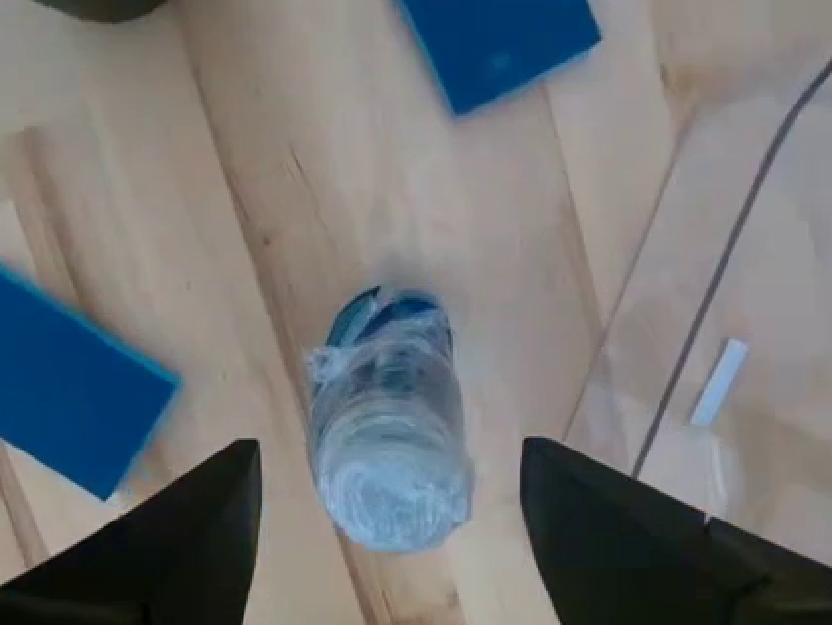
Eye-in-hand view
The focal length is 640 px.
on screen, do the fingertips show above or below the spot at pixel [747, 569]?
above
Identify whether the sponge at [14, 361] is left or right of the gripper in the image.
left
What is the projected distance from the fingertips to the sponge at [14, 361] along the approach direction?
around 16.2 centimetres
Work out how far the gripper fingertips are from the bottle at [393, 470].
around 0.9 centimetres
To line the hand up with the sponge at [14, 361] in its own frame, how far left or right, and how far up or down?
15.1 centimetres to the left and 3.9 centimetres down
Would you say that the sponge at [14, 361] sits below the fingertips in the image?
no
